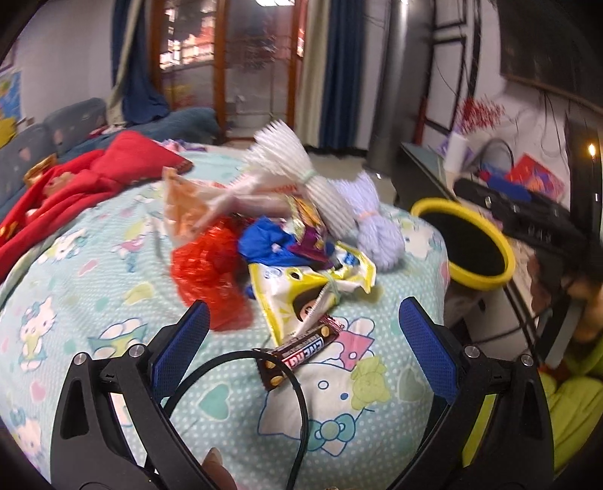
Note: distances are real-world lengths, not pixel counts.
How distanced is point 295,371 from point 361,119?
2254mm

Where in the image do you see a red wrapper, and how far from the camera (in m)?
(205, 271), 0.165 m

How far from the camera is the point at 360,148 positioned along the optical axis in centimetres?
212.5

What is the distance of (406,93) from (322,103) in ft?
2.356

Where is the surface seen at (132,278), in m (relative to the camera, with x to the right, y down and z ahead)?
(-0.190, 0.043, 0.209)

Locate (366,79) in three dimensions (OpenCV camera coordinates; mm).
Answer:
(599, -1465, 1687)

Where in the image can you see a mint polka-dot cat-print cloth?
(94, 271)

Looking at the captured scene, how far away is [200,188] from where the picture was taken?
0.214 m

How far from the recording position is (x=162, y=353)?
0.063 metres

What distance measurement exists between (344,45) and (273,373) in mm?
2151

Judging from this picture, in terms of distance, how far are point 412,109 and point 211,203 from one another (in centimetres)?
192.3

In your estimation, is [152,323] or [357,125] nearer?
[152,323]

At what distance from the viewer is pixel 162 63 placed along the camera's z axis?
1701 millimetres

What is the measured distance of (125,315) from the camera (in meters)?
0.172

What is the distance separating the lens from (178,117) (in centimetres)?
154.0

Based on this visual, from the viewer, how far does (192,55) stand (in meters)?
1.699

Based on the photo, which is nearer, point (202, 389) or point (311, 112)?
point (202, 389)

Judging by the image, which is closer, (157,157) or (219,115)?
(157,157)

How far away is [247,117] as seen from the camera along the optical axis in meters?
2.222
